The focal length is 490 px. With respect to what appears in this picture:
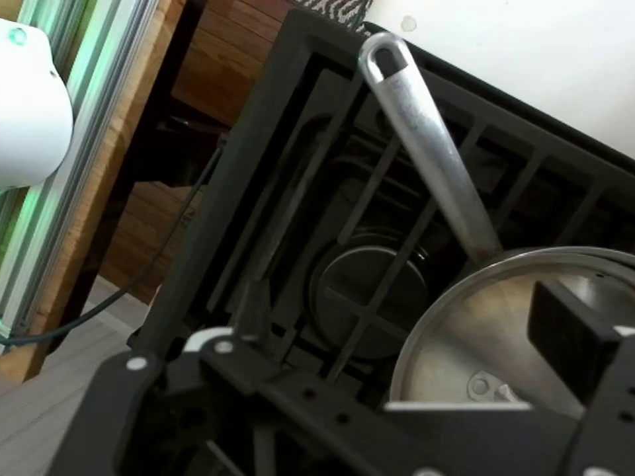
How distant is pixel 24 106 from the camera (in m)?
0.46

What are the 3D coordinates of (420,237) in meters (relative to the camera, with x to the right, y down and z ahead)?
(0.084, -0.001, 0.398)

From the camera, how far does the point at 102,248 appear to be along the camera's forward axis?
63.8cm

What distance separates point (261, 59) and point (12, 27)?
954 millimetres

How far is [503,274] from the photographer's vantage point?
0.30 metres

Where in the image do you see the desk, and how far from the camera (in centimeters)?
[121,125], 53.3 centimeters

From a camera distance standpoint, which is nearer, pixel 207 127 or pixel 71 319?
pixel 71 319

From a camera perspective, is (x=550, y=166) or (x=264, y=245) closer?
(x=550, y=166)

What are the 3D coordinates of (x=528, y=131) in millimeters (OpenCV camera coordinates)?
(165, -83, 382)

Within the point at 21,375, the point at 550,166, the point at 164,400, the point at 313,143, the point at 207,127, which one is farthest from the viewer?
the point at 207,127

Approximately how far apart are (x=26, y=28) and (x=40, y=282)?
0.902 ft

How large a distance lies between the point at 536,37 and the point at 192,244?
34.0 cm

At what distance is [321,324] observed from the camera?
0.47m

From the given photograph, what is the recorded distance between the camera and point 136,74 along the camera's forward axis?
0.52 metres

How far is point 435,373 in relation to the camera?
305 millimetres

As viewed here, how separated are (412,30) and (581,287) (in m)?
0.25

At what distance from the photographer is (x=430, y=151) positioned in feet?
0.99

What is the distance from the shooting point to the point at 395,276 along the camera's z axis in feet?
1.33
